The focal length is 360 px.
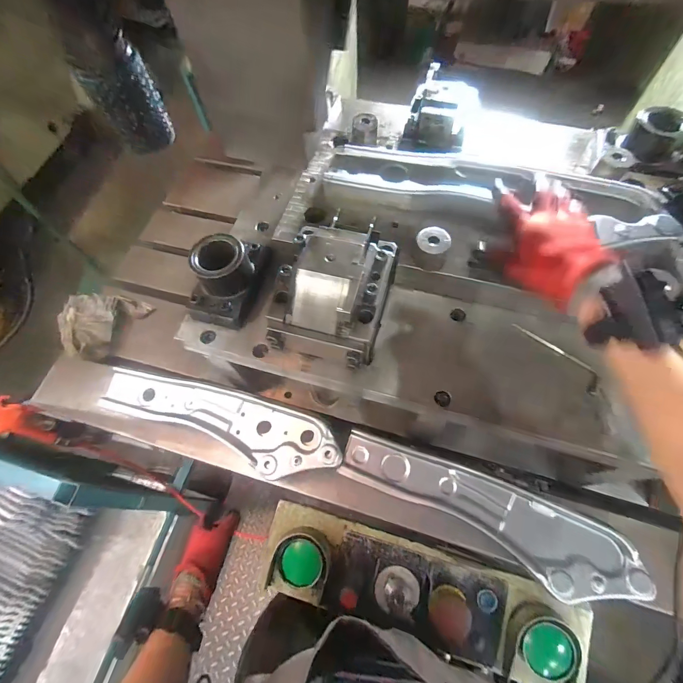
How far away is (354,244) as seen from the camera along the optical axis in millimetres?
417

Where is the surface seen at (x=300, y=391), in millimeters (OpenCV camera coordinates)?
(-76, 92, 663)

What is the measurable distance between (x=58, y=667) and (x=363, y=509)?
0.915 metres

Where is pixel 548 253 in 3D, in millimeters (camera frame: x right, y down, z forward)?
(216, -92, 374)

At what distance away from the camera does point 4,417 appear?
69.4 cm

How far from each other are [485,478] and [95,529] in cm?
101.1

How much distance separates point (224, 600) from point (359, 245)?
0.738 metres

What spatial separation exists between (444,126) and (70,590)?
1344 mm

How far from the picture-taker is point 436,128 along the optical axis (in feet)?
1.823

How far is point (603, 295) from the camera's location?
32.0cm

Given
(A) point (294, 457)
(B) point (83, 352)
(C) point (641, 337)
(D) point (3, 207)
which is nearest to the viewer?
(C) point (641, 337)

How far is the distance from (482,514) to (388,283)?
14.58 inches

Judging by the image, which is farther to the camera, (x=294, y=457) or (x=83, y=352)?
(x=83, y=352)

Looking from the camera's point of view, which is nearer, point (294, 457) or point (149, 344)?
point (294, 457)

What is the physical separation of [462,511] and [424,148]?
567mm

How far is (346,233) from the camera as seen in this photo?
43.1 cm

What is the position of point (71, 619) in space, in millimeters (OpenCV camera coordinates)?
(-678, 697, 898)

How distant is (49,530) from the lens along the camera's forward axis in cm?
88.4

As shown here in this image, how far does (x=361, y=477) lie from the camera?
1.868 ft

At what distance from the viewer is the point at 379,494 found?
0.604 metres

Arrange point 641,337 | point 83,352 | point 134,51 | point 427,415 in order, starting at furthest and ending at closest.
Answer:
point 83,352
point 427,415
point 641,337
point 134,51

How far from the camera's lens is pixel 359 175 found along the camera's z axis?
515 mm
